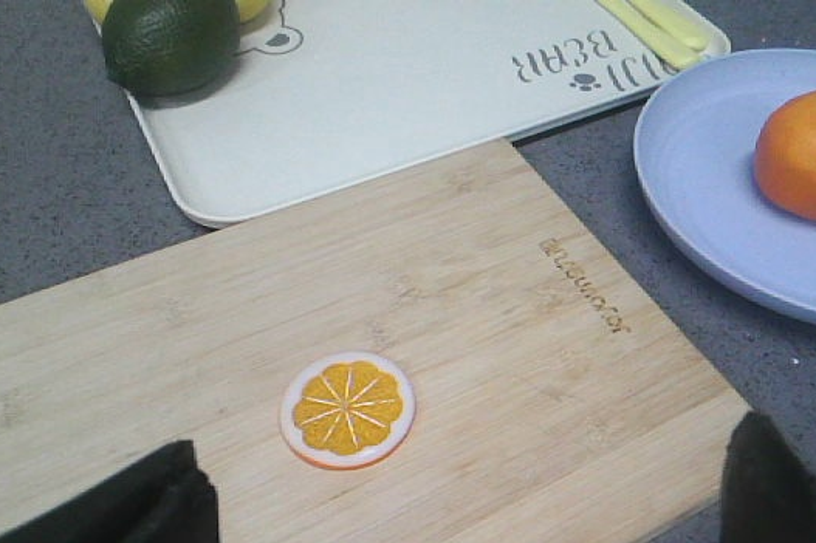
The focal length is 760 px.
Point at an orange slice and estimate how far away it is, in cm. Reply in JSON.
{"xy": [349, 409], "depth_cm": 32.6}
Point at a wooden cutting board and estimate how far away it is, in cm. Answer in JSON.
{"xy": [572, 429], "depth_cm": 32.8}
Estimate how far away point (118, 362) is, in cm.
33.8
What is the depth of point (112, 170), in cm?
43.6
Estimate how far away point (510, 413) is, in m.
0.33
